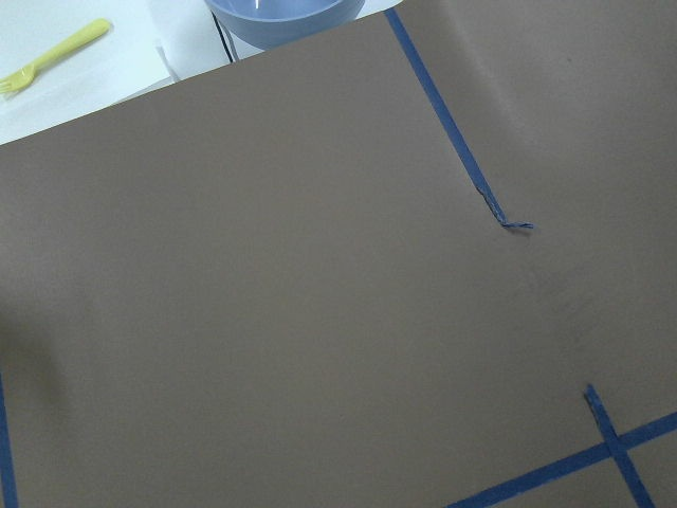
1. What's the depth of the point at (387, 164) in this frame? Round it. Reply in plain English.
In camera coordinates, the point at (387, 164) has a depth of 41 centimetres.
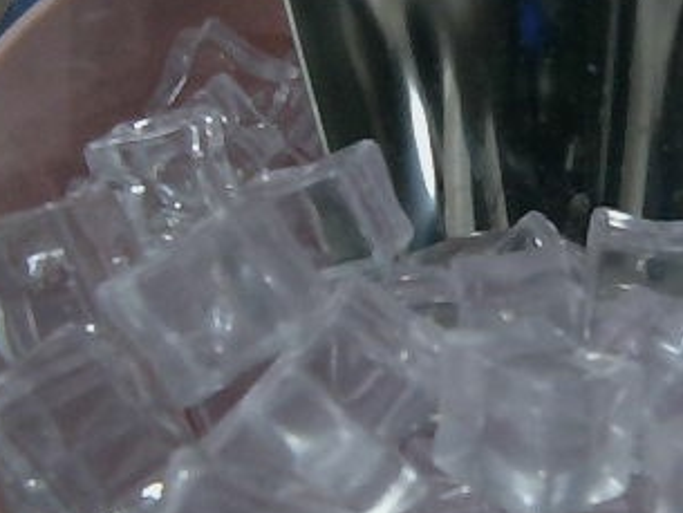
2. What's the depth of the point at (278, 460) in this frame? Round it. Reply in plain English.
In camera coordinates, the point at (278, 460) has a depth of 17 centimetres.
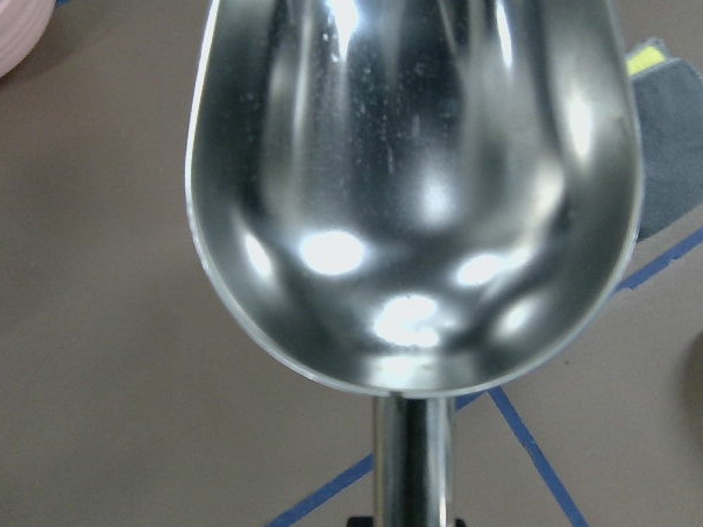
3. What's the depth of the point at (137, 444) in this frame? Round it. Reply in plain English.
In camera coordinates, the point at (137, 444) has a depth of 35 centimetres.
